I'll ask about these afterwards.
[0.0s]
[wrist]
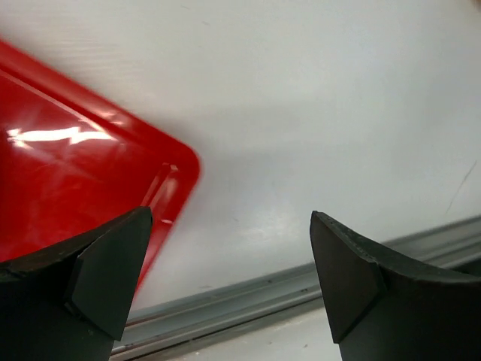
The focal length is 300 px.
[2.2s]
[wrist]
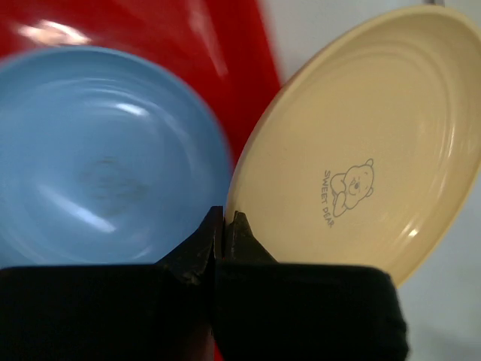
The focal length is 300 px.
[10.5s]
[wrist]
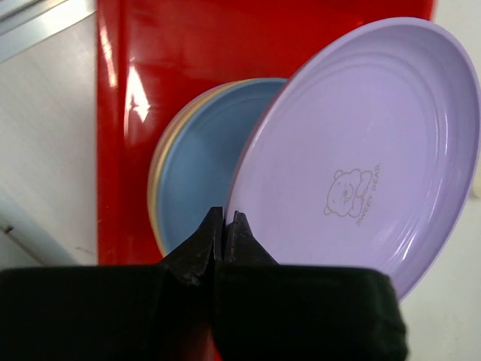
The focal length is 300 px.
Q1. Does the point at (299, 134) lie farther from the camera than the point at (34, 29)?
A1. no

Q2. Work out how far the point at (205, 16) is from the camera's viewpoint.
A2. 10.4 inches

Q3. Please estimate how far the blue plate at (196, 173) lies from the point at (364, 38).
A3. 5.2 inches

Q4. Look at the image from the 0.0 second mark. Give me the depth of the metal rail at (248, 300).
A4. 13.9 inches

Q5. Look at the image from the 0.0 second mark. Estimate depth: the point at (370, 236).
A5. 15.4 inches

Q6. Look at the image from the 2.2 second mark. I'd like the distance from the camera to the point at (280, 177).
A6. 5.8 inches

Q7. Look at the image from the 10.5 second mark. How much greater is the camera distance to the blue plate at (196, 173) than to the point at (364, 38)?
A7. 3.0 inches

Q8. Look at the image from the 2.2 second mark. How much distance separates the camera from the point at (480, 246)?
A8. 18.2 inches

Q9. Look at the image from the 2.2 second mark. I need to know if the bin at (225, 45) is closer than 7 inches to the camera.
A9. no

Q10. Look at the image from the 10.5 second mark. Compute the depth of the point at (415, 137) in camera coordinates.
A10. 7.6 inches

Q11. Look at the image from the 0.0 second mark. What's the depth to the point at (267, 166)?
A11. 12.9 inches

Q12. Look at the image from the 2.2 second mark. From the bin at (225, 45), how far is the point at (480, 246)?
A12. 19.6 inches

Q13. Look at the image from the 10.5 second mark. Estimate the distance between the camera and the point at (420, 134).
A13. 7.6 inches

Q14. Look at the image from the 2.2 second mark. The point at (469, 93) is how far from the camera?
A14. 6.9 inches

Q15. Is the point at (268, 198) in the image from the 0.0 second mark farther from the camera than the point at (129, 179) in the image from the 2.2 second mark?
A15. yes

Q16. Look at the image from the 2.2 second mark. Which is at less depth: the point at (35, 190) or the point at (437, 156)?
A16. the point at (437, 156)

